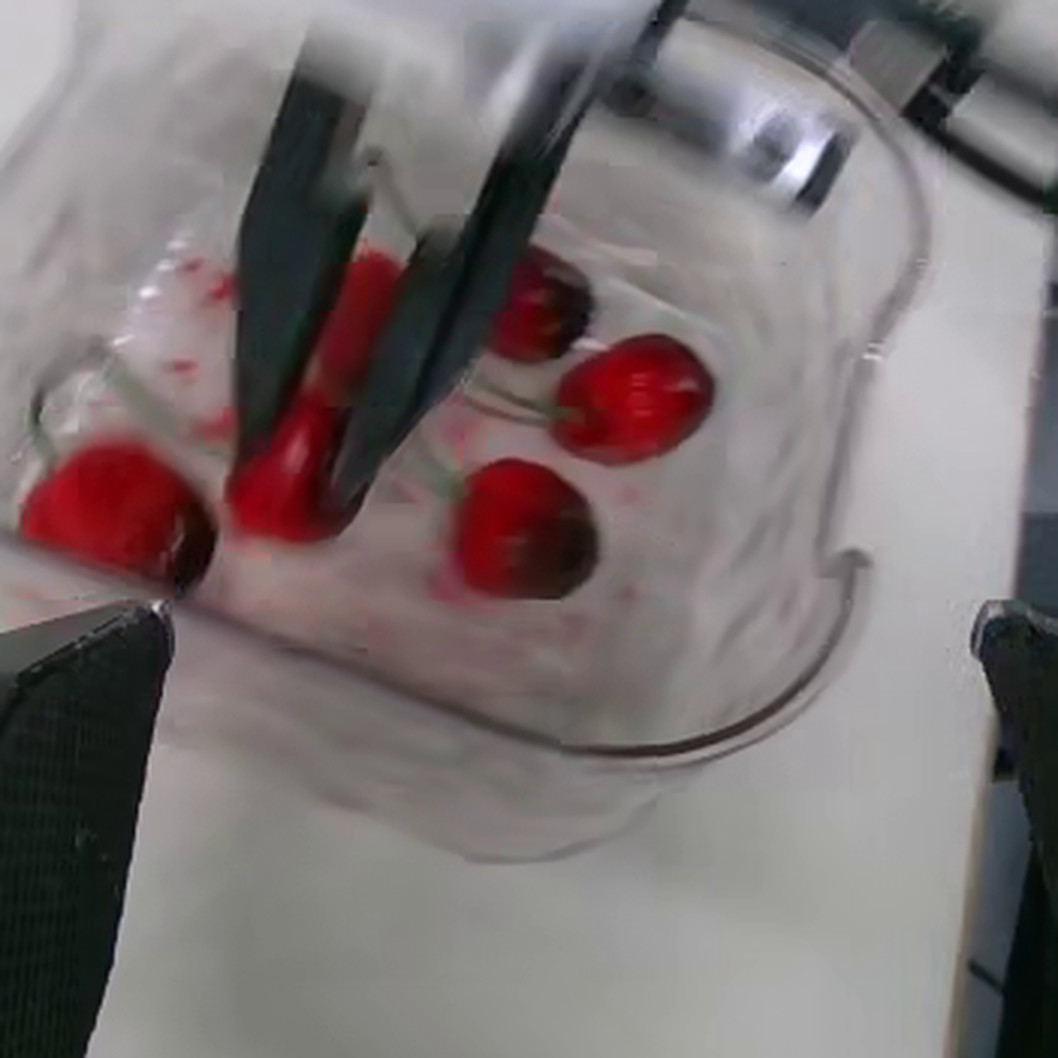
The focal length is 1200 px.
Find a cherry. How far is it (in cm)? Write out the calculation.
Position in the image: (628, 402)
Edges: (558, 440), (704, 367)
Span in pixels = √((704 - 558)² + (440 - 367)²) = 163 px
Real span ≈ 3.4 cm
Depth = focal length × real span / span in pixels = 1200 × 3.4 / 163 = 25.0 cm
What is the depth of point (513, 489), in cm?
23.0
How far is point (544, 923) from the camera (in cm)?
20.8
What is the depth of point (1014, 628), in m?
0.096
